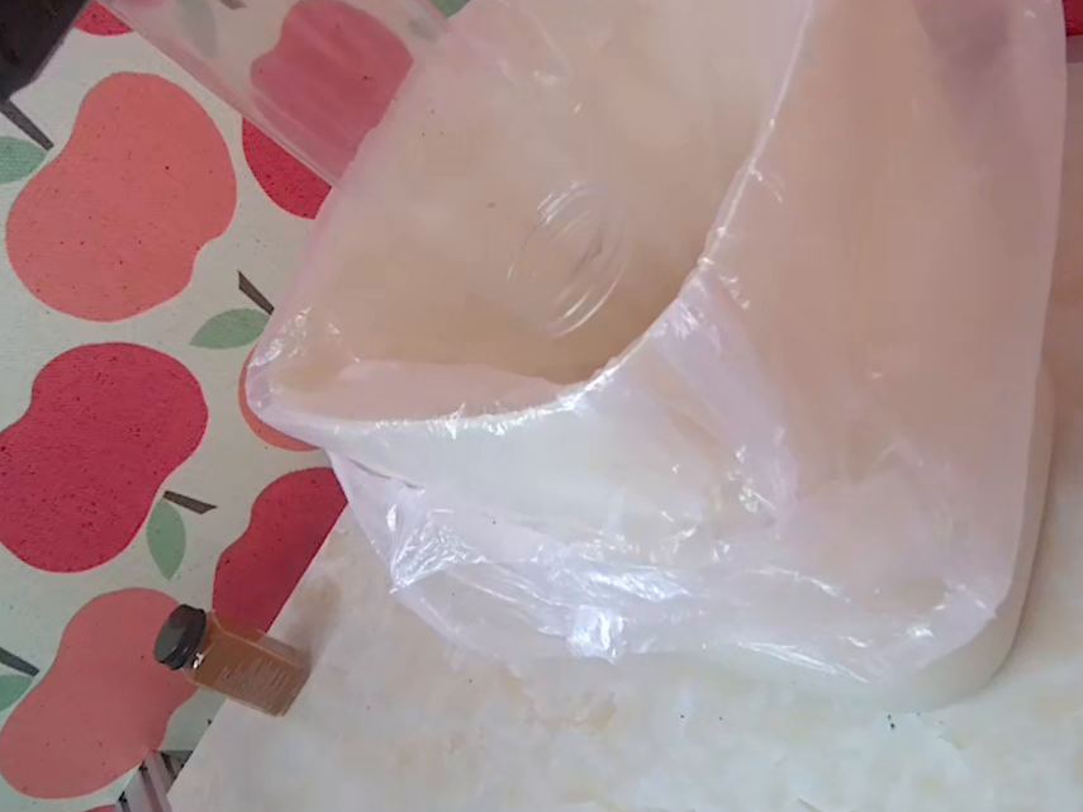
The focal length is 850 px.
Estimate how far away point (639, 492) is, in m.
0.20
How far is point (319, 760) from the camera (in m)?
0.62
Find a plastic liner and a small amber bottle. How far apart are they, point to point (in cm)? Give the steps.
Plastic liner: pixel (713, 536), depth ≈ 20.2 cm
Small amber bottle: pixel (238, 665), depth ≈ 64.2 cm
Gap in the image plane ≈ 31.1 cm
Depth gap = 64.2 - 20.2 = 44.0 cm
Total distance = √(gap in the image plane² + depth gap²) = √(31.1² + 44.0²) = 53.9 cm
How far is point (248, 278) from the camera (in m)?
0.74
